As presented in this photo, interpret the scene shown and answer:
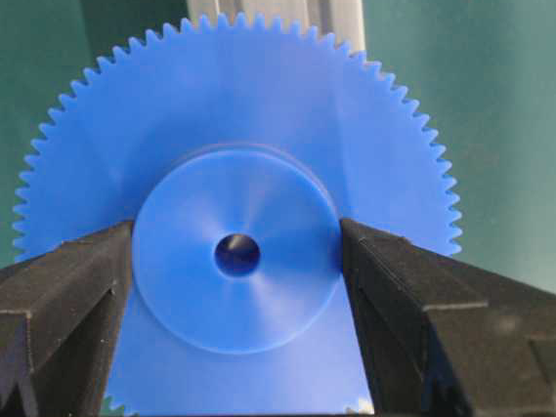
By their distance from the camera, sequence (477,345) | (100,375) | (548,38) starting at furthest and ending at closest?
(548,38)
(100,375)
(477,345)

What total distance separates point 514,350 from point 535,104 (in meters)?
0.187

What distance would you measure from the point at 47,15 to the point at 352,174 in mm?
157

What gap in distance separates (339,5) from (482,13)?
61mm

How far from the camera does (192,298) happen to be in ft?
0.482

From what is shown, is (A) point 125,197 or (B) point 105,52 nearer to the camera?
(A) point 125,197

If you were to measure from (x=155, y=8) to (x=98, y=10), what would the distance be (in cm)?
2.3

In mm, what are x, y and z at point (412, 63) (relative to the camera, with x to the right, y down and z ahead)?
(53, -57, 246)

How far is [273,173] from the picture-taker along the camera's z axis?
0.457ft

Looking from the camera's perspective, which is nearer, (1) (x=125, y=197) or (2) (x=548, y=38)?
(1) (x=125, y=197)

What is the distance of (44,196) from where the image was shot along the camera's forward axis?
15.6cm

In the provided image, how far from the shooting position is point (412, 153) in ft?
0.508

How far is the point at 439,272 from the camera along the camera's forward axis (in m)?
0.114

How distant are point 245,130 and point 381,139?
0.033 m

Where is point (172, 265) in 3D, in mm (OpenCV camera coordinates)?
(-25, 13, 145)

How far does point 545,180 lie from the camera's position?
260 millimetres

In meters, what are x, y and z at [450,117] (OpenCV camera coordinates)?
(0.069, -0.037, 0.252)

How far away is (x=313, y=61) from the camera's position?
0.488 ft

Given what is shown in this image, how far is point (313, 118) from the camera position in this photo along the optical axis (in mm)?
151

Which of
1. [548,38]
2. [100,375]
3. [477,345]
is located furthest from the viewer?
[548,38]

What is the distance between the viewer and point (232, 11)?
218 millimetres

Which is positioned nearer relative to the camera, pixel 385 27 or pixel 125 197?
pixel 125 197
